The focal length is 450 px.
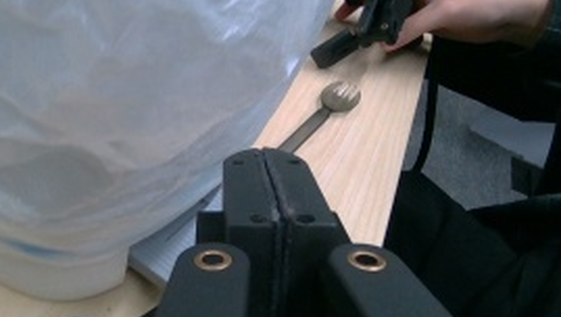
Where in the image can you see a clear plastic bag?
(38,63)

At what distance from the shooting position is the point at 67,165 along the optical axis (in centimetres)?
11.3

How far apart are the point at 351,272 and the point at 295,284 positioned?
0.015m

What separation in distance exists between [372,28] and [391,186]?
150 millimetres

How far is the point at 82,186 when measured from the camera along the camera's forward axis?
4.78 inches

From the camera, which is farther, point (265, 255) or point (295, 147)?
point (295, 147)

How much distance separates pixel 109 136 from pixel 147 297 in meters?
0.147

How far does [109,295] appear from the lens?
0.222 metres

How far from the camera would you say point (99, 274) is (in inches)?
7.98

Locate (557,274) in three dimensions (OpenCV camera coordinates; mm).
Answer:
(231, 97, 412)

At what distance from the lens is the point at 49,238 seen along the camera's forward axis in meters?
0.143

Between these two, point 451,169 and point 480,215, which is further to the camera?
point 451,169

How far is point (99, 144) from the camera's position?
10.7cm

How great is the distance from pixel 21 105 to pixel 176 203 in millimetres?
97

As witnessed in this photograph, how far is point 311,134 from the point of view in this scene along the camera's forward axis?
1.180 feet

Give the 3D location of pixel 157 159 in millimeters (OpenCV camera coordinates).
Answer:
(-35, 0, 124)

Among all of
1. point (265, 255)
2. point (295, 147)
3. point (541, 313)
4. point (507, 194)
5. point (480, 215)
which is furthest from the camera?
point (507, 194)

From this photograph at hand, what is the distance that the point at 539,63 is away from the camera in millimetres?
459
